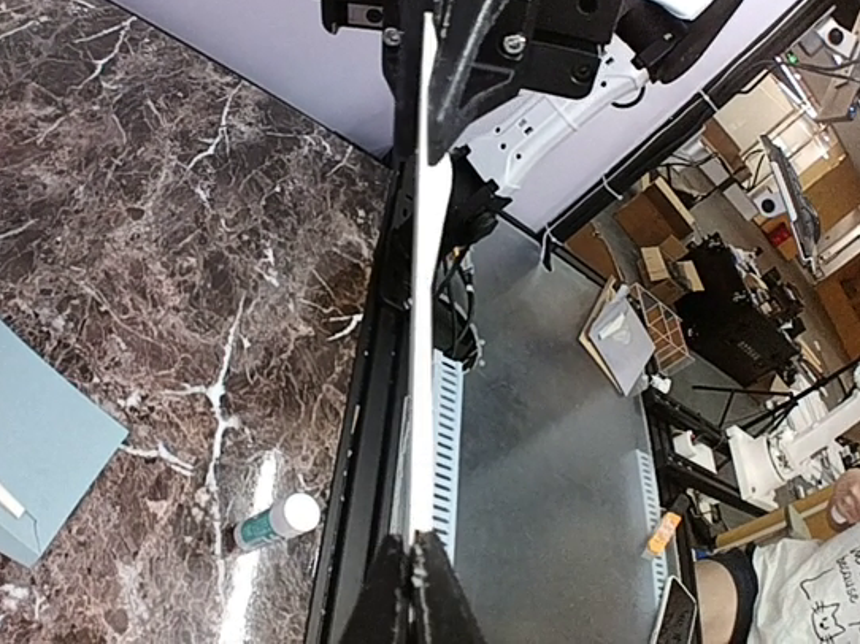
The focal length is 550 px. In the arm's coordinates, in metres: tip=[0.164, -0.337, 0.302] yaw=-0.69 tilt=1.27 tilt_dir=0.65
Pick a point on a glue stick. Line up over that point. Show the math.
Glue stick: pixel (294, 516)
Where the gripper would land: (137, 620)
Gap right in the image: about 0.064 m
Gap up in the image: about 0.072 m
Image right, in the arm's axes = (cos(yaw), sin(yaw)) = (cos(-0.69), sin(-0.69)) = (0.771, -0.637)
Image up, in the arm's axes = (-sin(yaw), cos(yaw)) = (0.637, 0.771)
Move = gap right * image right + gap up * image up = 0.064 * (0.771, -0.637) + 0.072 * (0.637, 0.771) = (0.095, 0.015) m
New position = tip + move = (0.164, -0.337) + (0.095, 0.015) = (0.259, -0.322) m
Distance to move = sqrt(0.095^2 + 0.015^2) = 0.096 m
Lined up before moving (within 0.02 m)? 0.096 >= 0.02, so no
